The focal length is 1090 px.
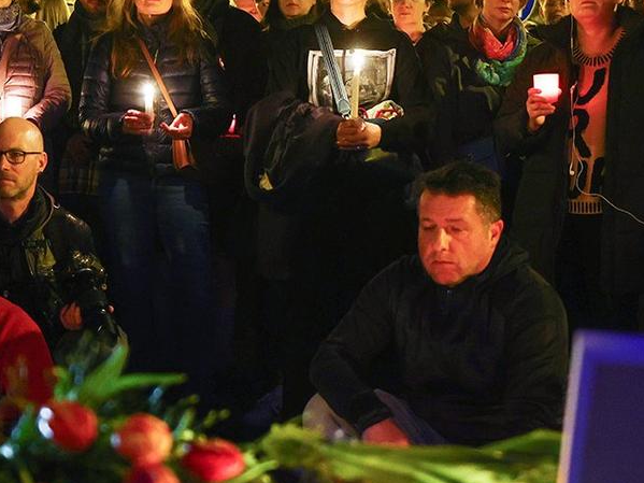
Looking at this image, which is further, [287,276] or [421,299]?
[287,276]

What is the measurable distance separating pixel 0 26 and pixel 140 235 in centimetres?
140

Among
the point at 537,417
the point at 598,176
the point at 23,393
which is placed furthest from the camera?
the point at 598,176

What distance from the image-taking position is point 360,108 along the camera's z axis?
185 inches

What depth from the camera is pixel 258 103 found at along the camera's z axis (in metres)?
4.68

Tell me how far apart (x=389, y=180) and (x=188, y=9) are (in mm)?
1248

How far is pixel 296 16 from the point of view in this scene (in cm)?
558

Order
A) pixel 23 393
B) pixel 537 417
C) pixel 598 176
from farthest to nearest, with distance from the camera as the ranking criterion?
pixel 598 176 → pixel 537 417 → pixel 23 393

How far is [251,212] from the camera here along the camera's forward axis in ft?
17.2

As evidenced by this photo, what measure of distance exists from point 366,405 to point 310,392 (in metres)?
1.91

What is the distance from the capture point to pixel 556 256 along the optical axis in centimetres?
456

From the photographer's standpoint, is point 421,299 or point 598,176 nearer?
point 421,299

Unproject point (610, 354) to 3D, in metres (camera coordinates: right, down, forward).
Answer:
(0.25, 0.10, 0.96)

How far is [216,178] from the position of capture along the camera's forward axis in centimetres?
512

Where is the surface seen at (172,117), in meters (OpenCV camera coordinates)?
(-0.67, -0.55, 4.85)

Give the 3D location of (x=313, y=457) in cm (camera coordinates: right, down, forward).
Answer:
(-1, 27, 136)

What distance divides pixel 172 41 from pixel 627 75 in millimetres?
1991

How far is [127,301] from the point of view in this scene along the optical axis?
15.8 feet

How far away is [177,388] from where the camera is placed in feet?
15.9

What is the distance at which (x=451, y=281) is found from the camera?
10.0 feet

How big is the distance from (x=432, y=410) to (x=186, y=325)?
198 cm

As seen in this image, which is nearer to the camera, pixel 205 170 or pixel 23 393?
pixel 23 393

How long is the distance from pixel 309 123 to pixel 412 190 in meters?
0.53
